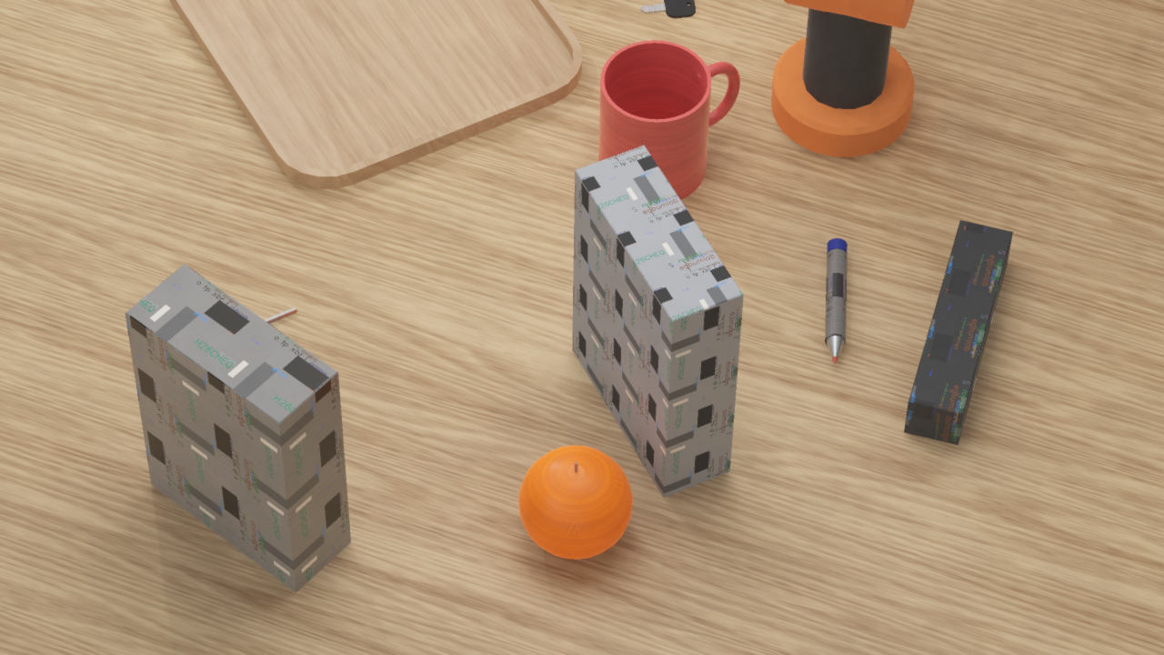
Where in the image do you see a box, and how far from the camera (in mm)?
[655, 320], 2382 mm

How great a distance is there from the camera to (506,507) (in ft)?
8.227

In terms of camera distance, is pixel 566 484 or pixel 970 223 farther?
pixel 970 223

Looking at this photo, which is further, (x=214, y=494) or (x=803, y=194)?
(x=803, y=194)

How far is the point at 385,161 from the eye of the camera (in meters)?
2.703

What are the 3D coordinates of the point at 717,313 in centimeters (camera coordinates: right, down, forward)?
(9.6, -1.0, 236.5)

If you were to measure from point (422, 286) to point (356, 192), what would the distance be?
0.367 ft

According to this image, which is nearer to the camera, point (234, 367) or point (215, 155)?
point (234, 367)

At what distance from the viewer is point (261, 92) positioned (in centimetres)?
276.0

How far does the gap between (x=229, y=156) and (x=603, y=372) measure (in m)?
0.391

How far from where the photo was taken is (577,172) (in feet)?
7.977

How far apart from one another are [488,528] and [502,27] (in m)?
0.508

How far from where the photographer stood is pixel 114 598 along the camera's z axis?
96.58 inches

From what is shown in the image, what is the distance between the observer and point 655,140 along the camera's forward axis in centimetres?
263.1

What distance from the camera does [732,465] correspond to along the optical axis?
2.534 m

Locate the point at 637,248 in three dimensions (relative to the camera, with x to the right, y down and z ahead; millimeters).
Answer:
(39, -56, 2387)

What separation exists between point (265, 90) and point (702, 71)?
37.2cm

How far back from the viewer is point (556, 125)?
274.5cm
